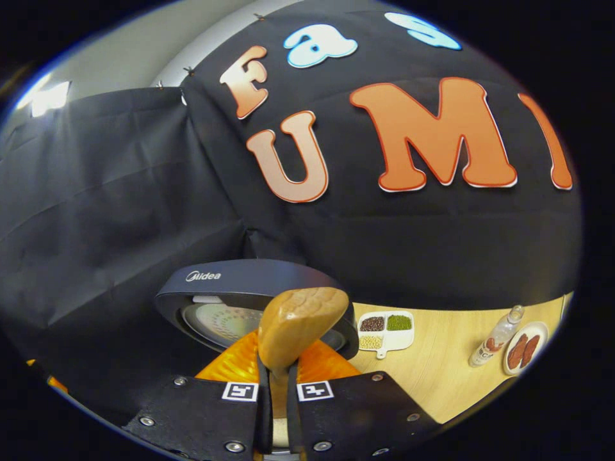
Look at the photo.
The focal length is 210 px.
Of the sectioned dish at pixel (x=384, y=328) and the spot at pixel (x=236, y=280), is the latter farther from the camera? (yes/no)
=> No.
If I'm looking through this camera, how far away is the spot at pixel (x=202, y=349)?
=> 63.1 centimetres.
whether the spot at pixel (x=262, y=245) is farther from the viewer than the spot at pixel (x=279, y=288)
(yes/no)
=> Yes.
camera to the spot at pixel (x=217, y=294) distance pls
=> 13.7 centimetres.
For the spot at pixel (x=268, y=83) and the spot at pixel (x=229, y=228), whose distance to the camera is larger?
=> The spot at pixel (x=229, y=228).
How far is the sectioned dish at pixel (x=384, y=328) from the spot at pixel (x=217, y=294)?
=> 51.4 centimetres.
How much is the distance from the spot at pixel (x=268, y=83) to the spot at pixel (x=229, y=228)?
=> 69.6 centimetres.
